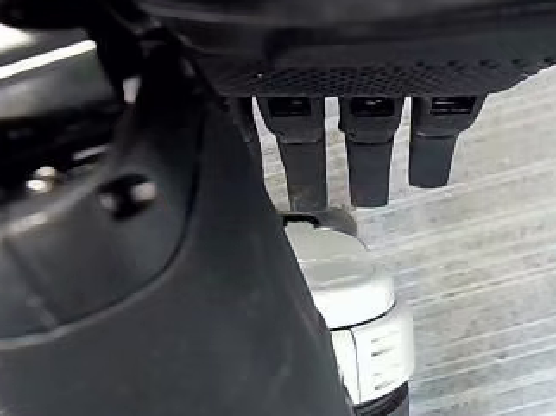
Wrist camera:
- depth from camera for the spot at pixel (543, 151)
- 60.0cm.
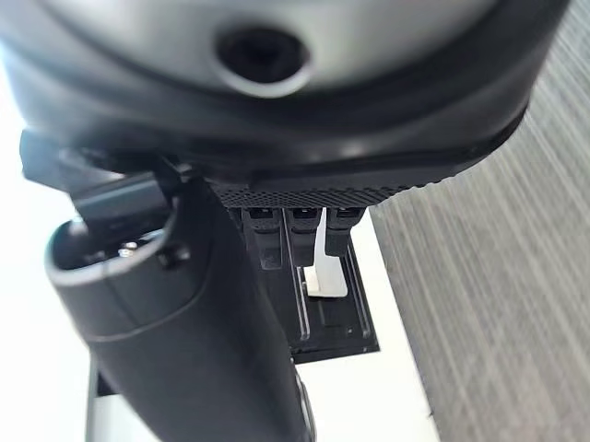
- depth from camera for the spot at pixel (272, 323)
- 7.2cm.
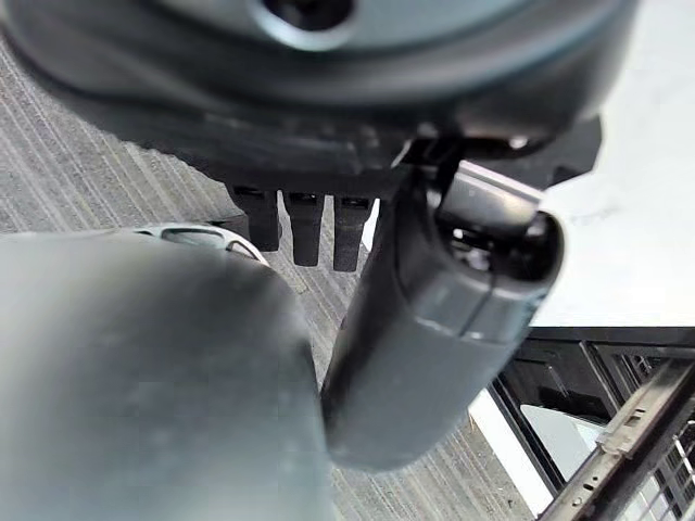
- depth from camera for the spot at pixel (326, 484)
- 7.9cm.
